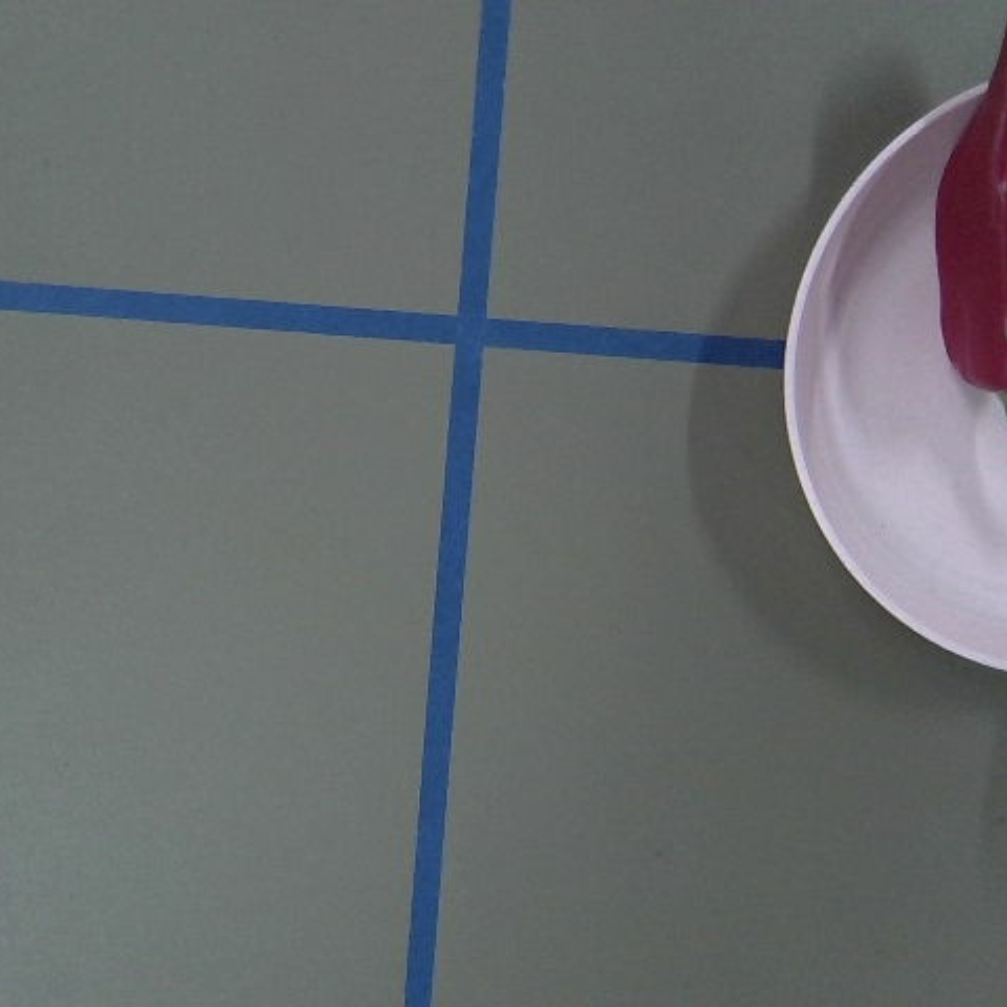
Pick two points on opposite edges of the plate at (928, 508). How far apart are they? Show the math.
Real size ≈ 16.5 cm
Edge pixels: (863, 172), (987, 664)
Size in the image = sqrt((987 - 863)^2 + (664 - 172)^2) = 507 px
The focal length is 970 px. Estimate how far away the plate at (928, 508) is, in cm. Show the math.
Depth = focal length * real size / size in the image = 970 * 16.5 / 507 = 31.6 cm
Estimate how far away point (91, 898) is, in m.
0.36
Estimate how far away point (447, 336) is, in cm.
34.4
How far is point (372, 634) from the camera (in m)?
0.35
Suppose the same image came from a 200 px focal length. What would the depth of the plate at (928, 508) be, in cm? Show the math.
Depth = focal length * real size / size in the image = 200 * 16.5 / 507 = 6.5 cm
